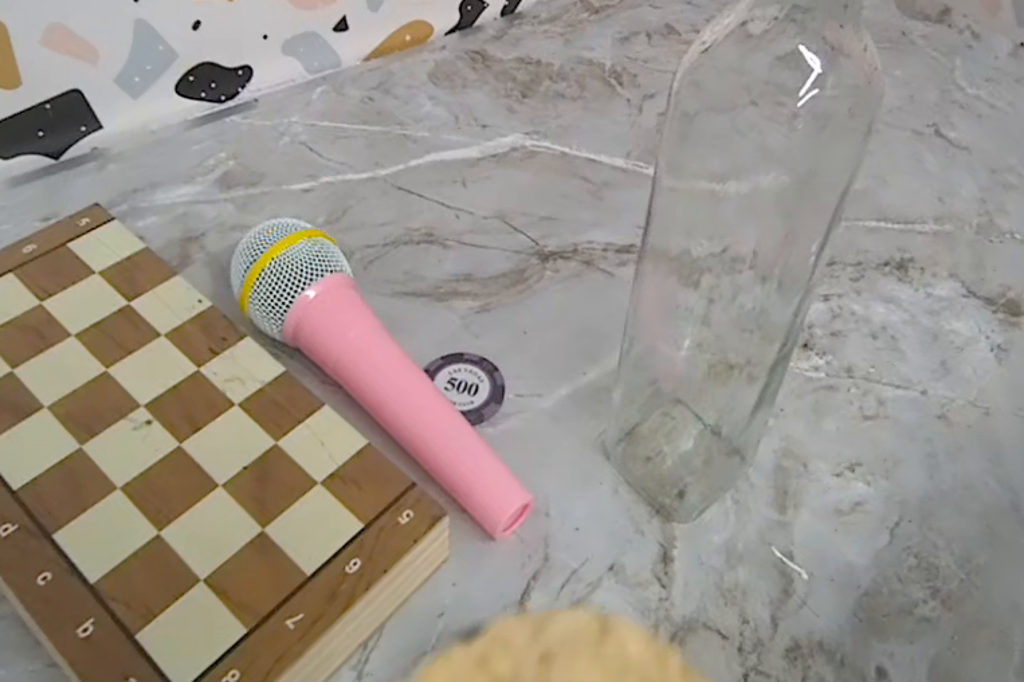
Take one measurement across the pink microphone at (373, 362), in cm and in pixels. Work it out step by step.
Actual span ≈ 17.0 cm
Endpoints: (246, 235), (525, 514)
Span in pixels = √((525 − 246)² + (514 − 235)²) = 395 px
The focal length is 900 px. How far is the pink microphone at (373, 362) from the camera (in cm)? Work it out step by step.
Depth = focal length × actual span ÷ span in pixels = 900 × 17.0 ÷ 395 = 38.7 cm
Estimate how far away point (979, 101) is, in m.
0.645
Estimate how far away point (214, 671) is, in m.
0.288
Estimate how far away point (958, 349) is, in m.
0.470
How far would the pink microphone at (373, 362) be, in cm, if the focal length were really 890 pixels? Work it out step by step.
Depth = focal length × actual span ÷ span in pixels = 890 × 17.0 ÷ 395 = 38.3 cm
